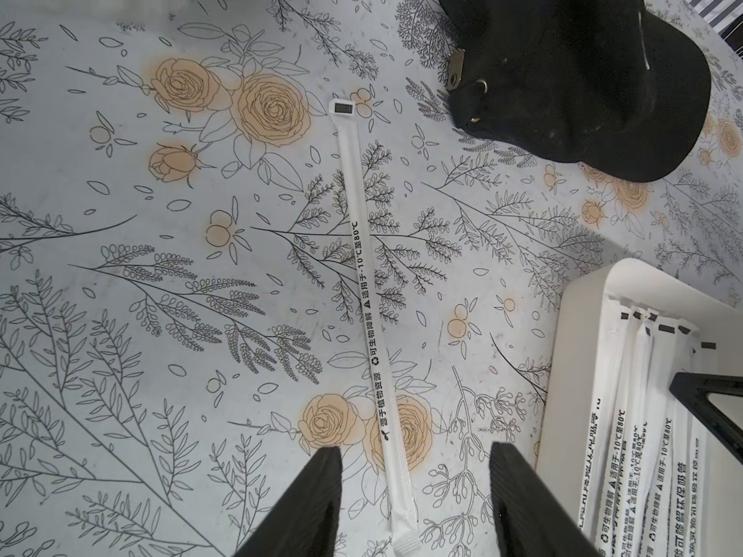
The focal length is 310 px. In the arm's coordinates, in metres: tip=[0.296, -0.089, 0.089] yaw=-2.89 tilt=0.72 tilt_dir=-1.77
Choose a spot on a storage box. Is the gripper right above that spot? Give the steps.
Storage box: pixel (741, 521)
Spot straight below the gripper: (359, 406)
Offset right in the image ≈ 0.278 m
Offset up in the image ≈ -0.093 m
Image right, in the arm's axes = (cos(yaw), sin(yaw)) = (cos(-2.89), sin(-2.89)) = (-0.969, -0.249)
Image up, in the arm's axes = (-sin(yaw), cos(yaw)) = (0.249, -0.969)
Move = offset right × image right + offset up × image up = 0.278 × (-0.969, -0.249) + (-0.093) × (0.249, -0.969) = (-0.293, 0.021) m
Target = tip + move = (0.296, -0.089) + (-0.293, 0.021) = (0.003, -0.068) m
Distance to move = √((-0.293)² + 0.021²) = 0.294 m
Lined up (within 0.02 m)? 0.294 ≥ 0.02, so no
